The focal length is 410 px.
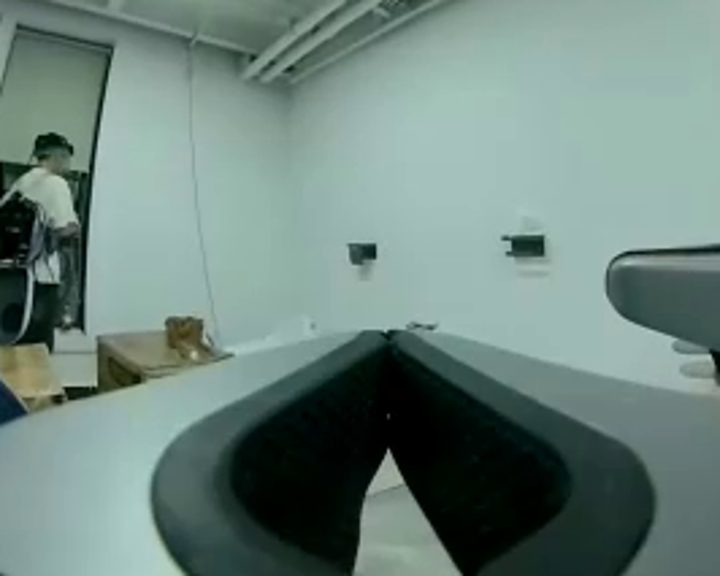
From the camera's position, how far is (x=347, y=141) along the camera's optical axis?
2876 millimetres

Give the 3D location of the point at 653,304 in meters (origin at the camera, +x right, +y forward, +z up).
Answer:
(0.106, 0.136, -0.013)

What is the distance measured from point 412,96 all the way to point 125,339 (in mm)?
2296

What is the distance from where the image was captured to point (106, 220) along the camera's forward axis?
279.5 centimetres

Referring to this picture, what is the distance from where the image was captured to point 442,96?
2159 millimetres

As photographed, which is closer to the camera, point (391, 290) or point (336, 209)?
point (391, 290)

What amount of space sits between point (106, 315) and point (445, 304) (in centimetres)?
237.1

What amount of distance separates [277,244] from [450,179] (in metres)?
1.864

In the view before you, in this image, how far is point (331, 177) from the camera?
10.030 feet

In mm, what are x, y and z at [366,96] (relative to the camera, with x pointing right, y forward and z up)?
(38, 2666, 1337)

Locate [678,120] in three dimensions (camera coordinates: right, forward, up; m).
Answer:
(1.279, 1.276, 0.571)

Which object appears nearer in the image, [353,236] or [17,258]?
[17,258]

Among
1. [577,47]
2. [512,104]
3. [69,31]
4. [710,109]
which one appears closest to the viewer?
[710,109]

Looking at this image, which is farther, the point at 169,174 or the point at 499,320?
the point at 169,174

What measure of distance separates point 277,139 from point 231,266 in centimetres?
118.9

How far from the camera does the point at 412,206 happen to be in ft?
8.044

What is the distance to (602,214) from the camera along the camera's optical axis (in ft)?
5.268

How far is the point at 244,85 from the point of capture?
3245mm

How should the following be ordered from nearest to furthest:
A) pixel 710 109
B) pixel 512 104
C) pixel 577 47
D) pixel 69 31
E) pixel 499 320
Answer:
pixel 710 109 < pixel 577 47 < pixel 512 104 < pixel 499 320 < pixel 69 31

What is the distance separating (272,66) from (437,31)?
1.636 m

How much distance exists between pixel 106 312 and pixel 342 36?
2.756 meters

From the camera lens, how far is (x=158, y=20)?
2540 mm

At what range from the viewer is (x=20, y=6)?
2072mm
